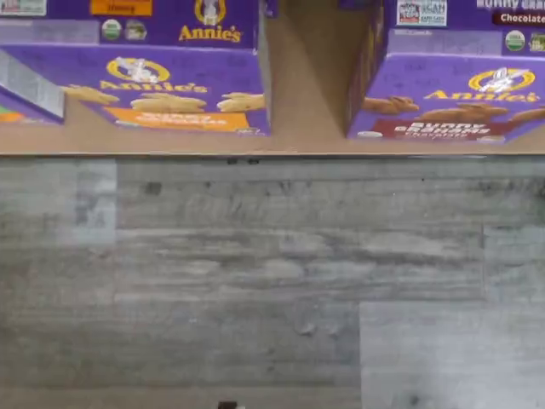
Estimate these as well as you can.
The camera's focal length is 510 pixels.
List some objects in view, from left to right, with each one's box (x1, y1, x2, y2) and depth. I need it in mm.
1. purple cracker box: [0, 0, 271, 135], 283 mm
2. purple cracker box: [0, 51, 65, 124], 395 mm
3. purple cracker box: [348, 9, 545, 144], 295 mm

